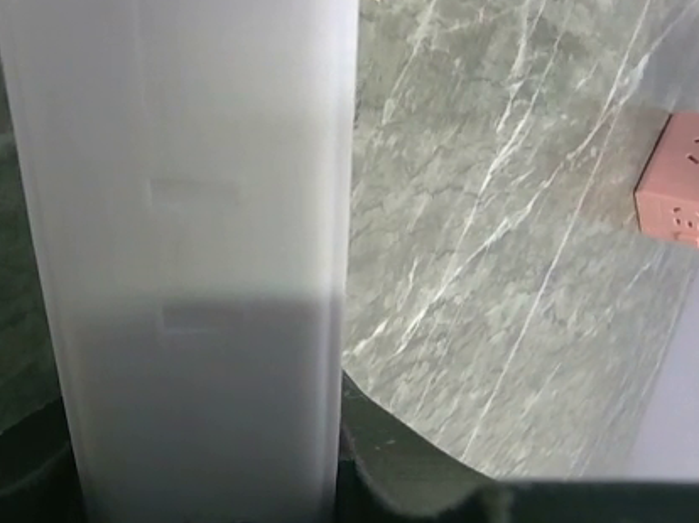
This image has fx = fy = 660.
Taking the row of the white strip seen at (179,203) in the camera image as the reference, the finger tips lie below it.
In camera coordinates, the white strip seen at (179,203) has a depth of 6.5 centimetres.
